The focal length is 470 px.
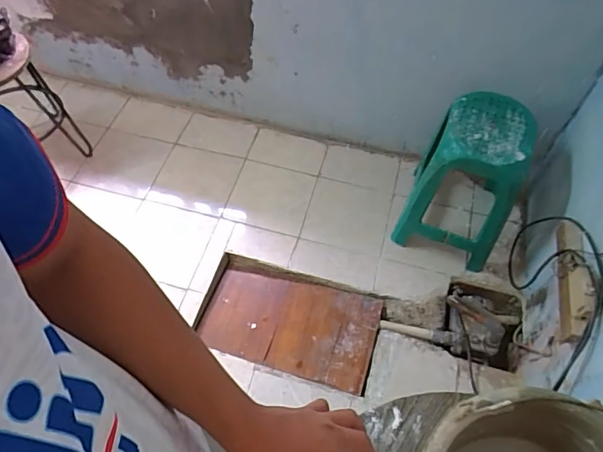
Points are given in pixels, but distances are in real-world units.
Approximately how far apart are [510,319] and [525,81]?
2.612 feet

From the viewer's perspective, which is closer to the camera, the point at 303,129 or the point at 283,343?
the point at 283,343

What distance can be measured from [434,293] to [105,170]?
1.363 metres

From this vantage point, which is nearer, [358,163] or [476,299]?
[476,299]

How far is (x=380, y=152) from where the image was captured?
190.5 centimetres

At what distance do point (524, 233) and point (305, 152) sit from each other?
883 mm

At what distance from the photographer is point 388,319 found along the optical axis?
1.565 m

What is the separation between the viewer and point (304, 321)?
155.6 centimetres

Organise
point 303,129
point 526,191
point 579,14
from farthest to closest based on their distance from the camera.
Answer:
1. point 303,129
2. point 526,191
3. point 579,14

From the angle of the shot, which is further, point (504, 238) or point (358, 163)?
point (358, 163)

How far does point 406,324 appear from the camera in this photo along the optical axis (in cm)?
155.1

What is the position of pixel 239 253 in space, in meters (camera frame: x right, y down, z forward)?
(-0.223, 0.099, 1.677)

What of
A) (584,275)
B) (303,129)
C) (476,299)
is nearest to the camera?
(584,275)

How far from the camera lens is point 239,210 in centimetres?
181.0

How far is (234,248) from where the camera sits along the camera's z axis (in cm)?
169.5

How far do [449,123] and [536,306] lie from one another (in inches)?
25.36

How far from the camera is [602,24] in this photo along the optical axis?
134.4cm

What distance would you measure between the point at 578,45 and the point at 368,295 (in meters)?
1.006

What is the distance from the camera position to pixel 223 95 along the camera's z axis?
195.2cm

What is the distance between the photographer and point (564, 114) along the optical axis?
156.3 cm

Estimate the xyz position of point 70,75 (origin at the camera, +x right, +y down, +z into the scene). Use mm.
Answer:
(-1062, -694, 2160)

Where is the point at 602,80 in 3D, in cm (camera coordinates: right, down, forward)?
(91.0, -44.2, 141.8)

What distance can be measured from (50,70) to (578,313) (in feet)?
7.558
